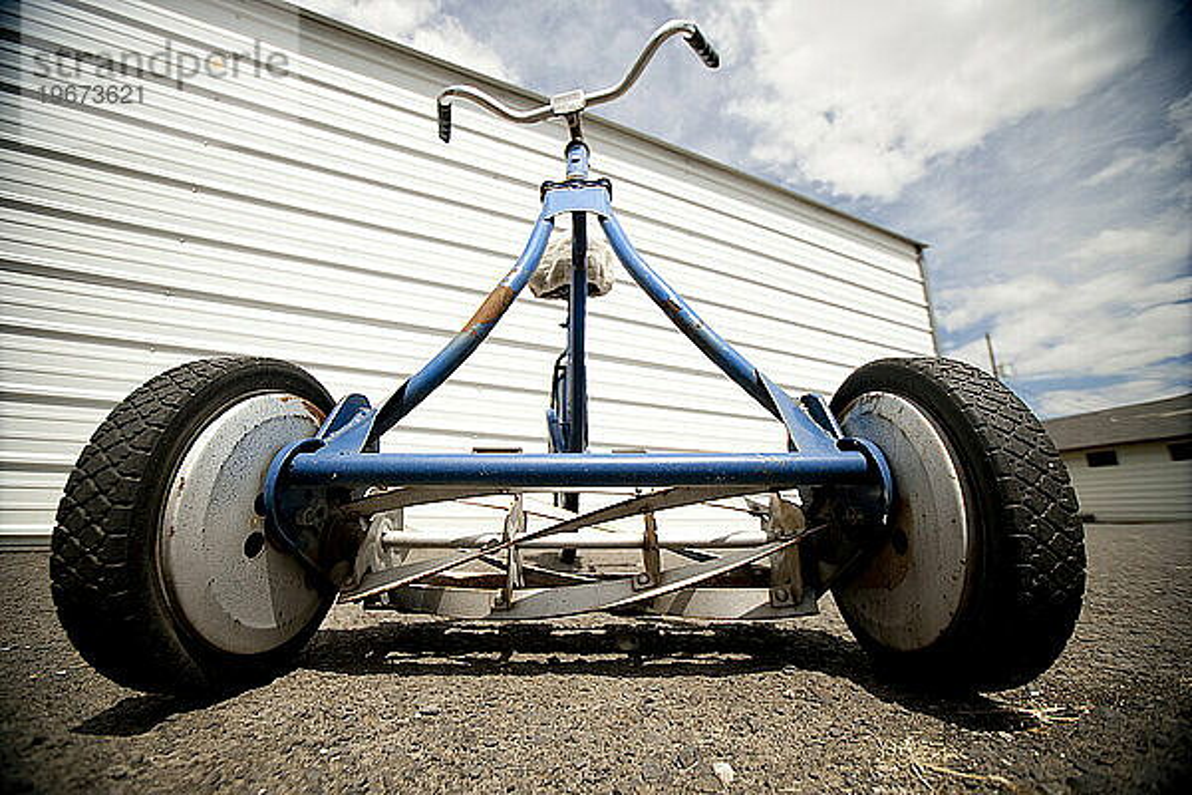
The extra depth of the chrome handlebar at pixel (577, 96) over the surface at (140, 545) is 531mm.
The camera is separated from the surface at (575, 195) by 1094mm.
The camera is separated from the surface at (1057, 561) by 556mm.
From the look of it, the surface at (1002, 535) is 564mm from the camera.
